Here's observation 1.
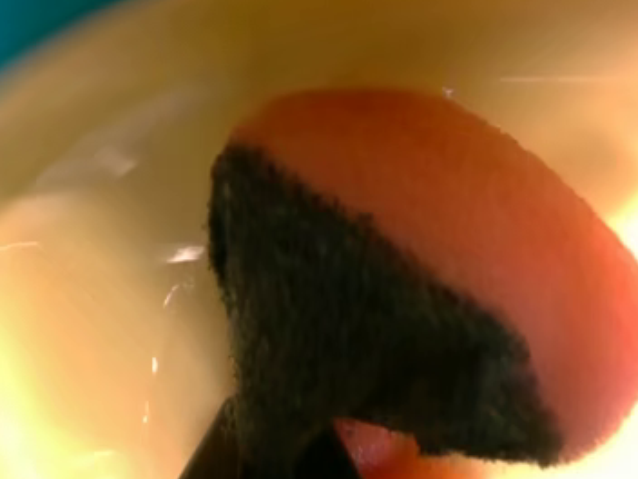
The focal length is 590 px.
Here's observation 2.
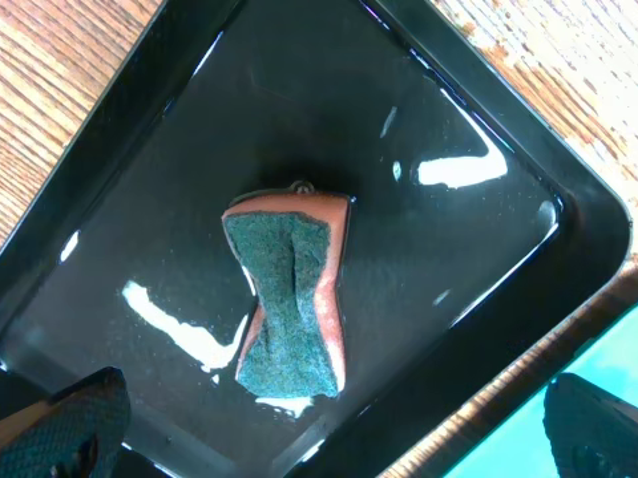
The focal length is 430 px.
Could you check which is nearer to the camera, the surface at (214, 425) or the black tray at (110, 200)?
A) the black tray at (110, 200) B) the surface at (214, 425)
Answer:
A) the black tray at (110, 200)
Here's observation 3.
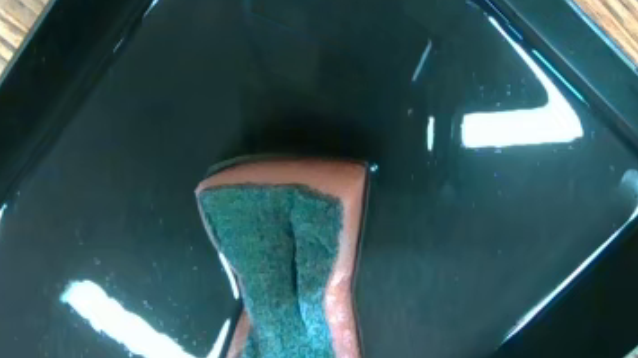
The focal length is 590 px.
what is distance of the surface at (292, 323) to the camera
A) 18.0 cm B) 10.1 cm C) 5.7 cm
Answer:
A) 18.0 cm
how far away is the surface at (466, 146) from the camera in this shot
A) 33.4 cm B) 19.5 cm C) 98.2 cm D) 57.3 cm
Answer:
B) 19.5 cm
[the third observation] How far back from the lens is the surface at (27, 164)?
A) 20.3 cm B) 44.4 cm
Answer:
A) 20.3 cm
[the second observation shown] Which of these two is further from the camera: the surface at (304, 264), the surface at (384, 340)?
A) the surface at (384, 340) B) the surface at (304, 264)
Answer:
A) the surface at (384, 340)
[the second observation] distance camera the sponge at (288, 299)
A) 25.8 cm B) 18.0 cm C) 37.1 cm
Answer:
B) 18.0 cm
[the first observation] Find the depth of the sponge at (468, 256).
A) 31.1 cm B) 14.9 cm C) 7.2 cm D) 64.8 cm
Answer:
C) 7.2 cm
